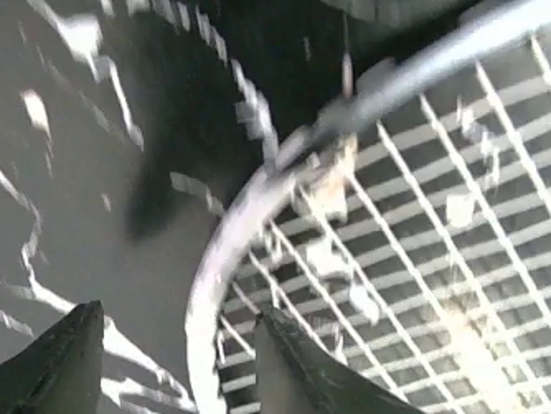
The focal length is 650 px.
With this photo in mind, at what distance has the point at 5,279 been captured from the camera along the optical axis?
0.165m

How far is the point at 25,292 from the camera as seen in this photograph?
0.167m

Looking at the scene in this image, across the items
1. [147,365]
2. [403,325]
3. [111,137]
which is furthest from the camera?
[147,365]

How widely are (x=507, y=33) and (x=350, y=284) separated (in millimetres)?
63

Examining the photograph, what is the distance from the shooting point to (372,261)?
14.7 centimetres

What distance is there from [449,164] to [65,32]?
7.9 centimetres

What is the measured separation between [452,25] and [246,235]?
0.061m

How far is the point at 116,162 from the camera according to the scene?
0.456ft

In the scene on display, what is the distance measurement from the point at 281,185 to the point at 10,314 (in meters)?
0.090

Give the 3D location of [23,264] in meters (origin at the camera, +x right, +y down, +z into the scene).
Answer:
(-0.066, 0.015, 0.160)

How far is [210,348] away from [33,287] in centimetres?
5.0

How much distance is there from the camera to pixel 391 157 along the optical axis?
131 millimetres

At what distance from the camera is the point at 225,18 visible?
0.118m

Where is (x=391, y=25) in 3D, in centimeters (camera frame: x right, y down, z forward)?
(2.0, -3.1, 11.6)

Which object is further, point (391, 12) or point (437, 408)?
point (437, 408)

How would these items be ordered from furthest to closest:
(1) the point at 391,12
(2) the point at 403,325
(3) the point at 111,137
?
(2) the point at 403,325 → (3) the point at 111,137 → (1) the point at 391,12

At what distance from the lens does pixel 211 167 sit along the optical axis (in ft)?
0.449

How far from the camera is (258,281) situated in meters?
0.154

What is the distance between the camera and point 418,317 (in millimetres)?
155

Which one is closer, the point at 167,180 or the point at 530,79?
the point at 530,79

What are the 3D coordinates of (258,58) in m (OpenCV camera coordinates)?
(-0.004, -0.028, 0.122)

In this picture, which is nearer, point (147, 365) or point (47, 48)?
point (47, 48)

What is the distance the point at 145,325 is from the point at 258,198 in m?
0.053
